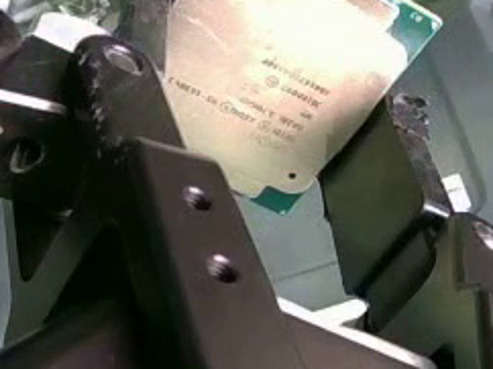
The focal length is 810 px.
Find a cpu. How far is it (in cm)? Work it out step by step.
Location: (282, 70)
Endpoints: (170, 9), (365, 119)
Apparent span = sqrt((365 - 170)^2 + (119 - 9)^2) = 224 px
Physical span: about 4.1 cm
Depth = focal length * physical span / apparent span = 810 * 4.1 / 224 = 14.8 cm
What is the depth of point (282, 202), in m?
0.159
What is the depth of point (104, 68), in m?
0.112
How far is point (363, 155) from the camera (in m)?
0.146
